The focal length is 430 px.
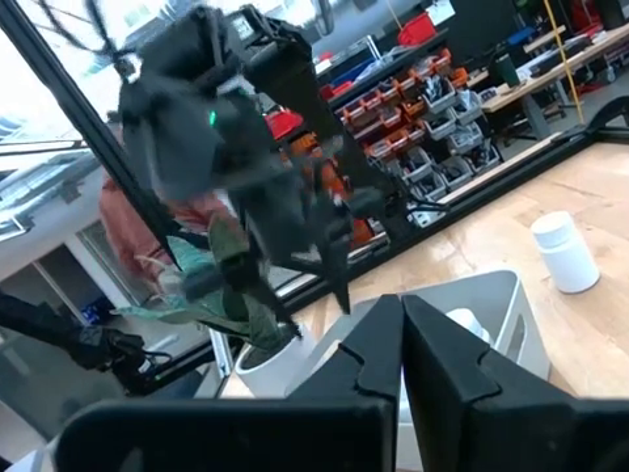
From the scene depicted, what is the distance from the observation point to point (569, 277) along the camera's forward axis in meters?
0.376

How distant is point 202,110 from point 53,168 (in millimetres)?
4703

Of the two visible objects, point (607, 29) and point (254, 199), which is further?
point (607, 29)

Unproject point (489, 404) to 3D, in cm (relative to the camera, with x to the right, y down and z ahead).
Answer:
(2.3, 2.2, 5.3)

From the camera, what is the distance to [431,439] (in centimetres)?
7.4

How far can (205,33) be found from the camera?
33.0 cm

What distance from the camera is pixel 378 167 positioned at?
699 mm

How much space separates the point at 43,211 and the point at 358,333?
498.6cm

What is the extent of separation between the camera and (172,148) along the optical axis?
274mm

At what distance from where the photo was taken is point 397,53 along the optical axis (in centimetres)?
214.4

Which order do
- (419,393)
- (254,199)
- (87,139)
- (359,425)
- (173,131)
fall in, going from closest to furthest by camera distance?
(359,425), (419,393), (173,131), (254,199), (87,139)

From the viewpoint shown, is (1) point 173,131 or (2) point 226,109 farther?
(2) point 226,109

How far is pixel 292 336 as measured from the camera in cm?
52.0

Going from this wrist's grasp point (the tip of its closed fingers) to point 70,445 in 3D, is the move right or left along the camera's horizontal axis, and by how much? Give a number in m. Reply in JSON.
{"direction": "left", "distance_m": 0.042}

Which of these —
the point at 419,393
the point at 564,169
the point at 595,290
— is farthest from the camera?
the point at 564,169

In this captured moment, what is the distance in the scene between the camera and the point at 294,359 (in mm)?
472

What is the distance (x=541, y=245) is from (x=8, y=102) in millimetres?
4597

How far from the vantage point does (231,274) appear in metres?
0.346

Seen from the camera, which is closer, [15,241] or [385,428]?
[385,428]

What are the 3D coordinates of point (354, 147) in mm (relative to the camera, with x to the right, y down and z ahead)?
(65, -140, 669)

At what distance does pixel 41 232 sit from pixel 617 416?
508.9 cm

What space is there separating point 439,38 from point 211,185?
2153mm

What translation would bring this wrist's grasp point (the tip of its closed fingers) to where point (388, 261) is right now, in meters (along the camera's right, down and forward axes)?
(0.114, 0.027, 0.653)

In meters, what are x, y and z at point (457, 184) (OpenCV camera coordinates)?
(0.798, -0.287, 2.290)

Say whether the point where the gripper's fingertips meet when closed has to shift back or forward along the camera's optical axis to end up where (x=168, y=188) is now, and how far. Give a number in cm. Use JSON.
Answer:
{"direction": "forward", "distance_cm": 17.2}

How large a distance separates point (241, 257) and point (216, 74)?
0.466ft

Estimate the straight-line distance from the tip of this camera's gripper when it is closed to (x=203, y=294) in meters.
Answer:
0.257
